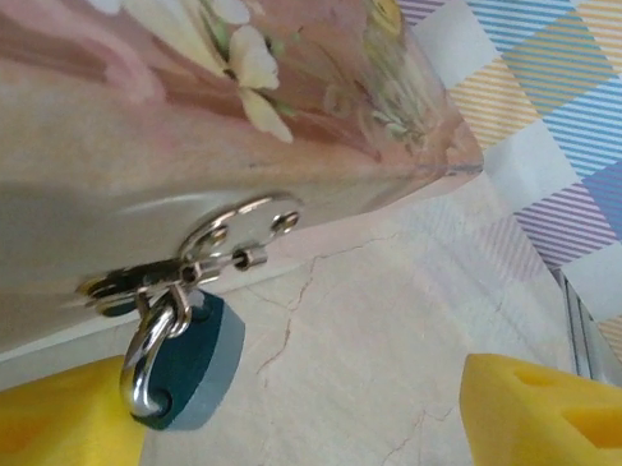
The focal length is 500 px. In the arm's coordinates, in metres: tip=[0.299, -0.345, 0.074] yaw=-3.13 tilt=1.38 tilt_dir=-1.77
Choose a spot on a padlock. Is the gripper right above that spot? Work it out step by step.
Padlock: at (203, 359)
Going straight down, the gripper lands at: (134, 457)
Error right in the picture ≈ -0.022 m, ignoring height (the point only appears right of the landing spot because of the viewpoint)
Error up in the picture ≈ -0.004 m
Picture right, in the arm's axes = (cos(yaw), sin(yaw)) = (cos(-3.13), sin(-3.13)) = (-1.000, -0.012)
Picture up, in the arm's axes = (-sin(yaw), cos(yaw)) = (0.012, -1.000)
Move = error right * picture right + error up * picture up = -0.022 * (-1.000, -0.012) + (-0.004) * (0.012, -1.000) = (0.022, 0.004) m
New position = tip + move = (0.299, -0.345) + (0.022, 0.004) = (0.321, -0.341) m
Distance to move = sqrt(0.022^2 + 0.004^2) = 0.022 m
Lined up (within 0.02 m)? 0.022 >= 0.02, so no
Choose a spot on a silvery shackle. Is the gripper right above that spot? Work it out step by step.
Silvery shackle: at (144, 363)
Going straight down, the gripper lands at: (134, 457)
Error right in the picture ≈ -0.029 m
Error up in the picture ≈ -0.006 m, ignoring height (the point only appears above the landing spot because of the viewpoint)
Picture right, in the arm's axes = (cos(yaw), sin(yaw)) = (cos(-3.13), sin(-3.13)) = (-1.000, -0.012)
Picture up, in the arm's axes = (-sin(yaw), cos(yaw)) = (0.012, -1.000)
Move = error right * picture right + error up * picture up = -0.029 * (-1.000, -0.012) + (-0.006) * (0.012, -1.000) = (0.029, 0.006) m
New position = tip + move = (0.299, -0.345) + (0.029, 0.006) = (0.328, -0.339) m
Distance to move = sqrt(0.029^2 + 0.006^2) = 0.030 m
Lined up (within 0.02 m)? 0.030 >= 0.02, so no
